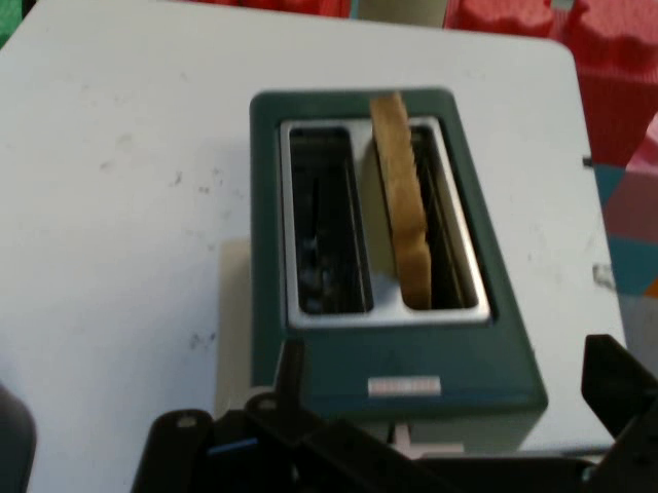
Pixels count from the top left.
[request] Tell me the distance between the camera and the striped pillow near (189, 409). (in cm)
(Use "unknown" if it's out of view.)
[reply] unknown
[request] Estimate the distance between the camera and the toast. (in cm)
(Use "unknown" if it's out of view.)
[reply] 27.6 cm.
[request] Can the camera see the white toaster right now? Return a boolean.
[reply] False
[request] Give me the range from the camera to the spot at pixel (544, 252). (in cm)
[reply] 52.6 cm.
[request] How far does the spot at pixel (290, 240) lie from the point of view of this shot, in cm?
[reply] 31.3 cm.
